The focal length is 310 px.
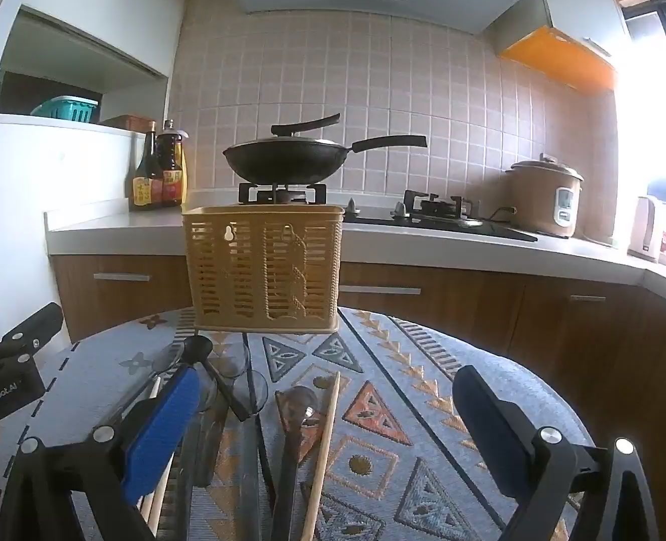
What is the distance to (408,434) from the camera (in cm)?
21.4

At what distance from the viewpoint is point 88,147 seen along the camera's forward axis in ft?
1.793

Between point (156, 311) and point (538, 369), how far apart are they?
0.818 meters

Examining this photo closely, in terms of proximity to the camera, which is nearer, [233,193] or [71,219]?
[71,219]

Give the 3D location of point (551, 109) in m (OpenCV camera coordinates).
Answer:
(0.916, -0.688, 0.927)

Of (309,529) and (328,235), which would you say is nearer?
(309,529)

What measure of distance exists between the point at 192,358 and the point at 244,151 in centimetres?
49.1

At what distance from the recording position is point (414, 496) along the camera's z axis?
157mm

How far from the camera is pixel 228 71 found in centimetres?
89.0

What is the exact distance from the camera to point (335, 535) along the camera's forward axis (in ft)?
0.428

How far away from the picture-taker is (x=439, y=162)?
1002 millimetres

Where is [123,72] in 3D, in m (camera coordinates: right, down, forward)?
(-0.700, -0.688, 0.706)

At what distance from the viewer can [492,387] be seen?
0.266m

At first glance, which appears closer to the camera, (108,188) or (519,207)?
(108,188)

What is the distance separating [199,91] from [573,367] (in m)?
1.435

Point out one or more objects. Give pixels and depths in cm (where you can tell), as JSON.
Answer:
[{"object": "blue patterned tablecloth", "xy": [430, 411], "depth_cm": 24.0}, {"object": "black wok", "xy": [289, 159], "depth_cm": 62.7}, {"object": "kettle", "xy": [646, 230]}, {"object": "yellow slatted utensil basket", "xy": [264, 270], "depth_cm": 33.8}, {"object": "kitchen counter", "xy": [93, 224]}, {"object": "rice cooker", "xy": [548, 199], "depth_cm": 79.3}]

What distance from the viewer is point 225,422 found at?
217 mm

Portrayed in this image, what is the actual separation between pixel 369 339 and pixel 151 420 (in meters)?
0.308
